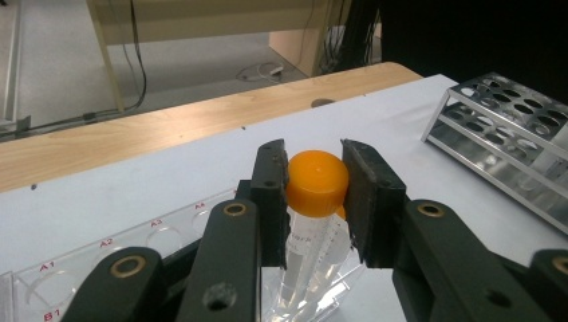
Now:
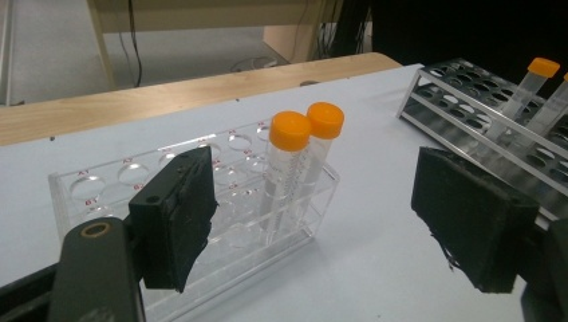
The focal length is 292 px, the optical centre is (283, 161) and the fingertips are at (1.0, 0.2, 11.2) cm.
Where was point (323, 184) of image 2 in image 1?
[352, 264]
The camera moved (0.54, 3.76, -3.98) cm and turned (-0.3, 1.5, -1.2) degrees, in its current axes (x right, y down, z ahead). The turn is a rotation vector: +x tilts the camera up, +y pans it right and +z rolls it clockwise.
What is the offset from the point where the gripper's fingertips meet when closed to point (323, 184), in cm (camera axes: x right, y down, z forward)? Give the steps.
Same point in image 1: (352, 264)
Lens distortion: small
Without the rotation = (352, 264) rotated by (0.3, -1.5, 1.2) degrees = (342, 263)
Shift in y = 263 − 184 = 79 px
Pixels from centre = 263 − 161 = 102 px
Depth = (focal length × move down − pixels from centre × move ahead) / shift = (292 × 3.76 − 102 × (-3.98)) / 79 = (1097.92 − (-405.96)) / 79 = 1503.88 / 79 = 19.0 cm
Right of the camera = (x − centre x) × depth / focal length = (323 − 283) × 19.0 / 292 = 2.6 cm
Down from the camera = (y − centre y) × depth / focal length = (184 − 161) × 19.0 / 292 = 1.5 cm
Offset = (right, down, depth) − fingertips = (2.6, 1.5, 19.0) − (1.0, 0.2, 11.2) = (1.6, 1.3, 7.8) cm
Between the fingers? no
